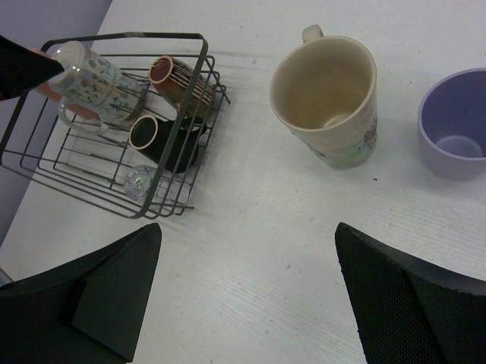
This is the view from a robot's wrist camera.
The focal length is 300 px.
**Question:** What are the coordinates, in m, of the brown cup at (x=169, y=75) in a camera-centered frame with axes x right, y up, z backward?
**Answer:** (-0.102, 0.143, -0.381)

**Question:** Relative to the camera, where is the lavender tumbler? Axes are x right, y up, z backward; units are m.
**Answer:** (0.190, 0.073, -0.275)

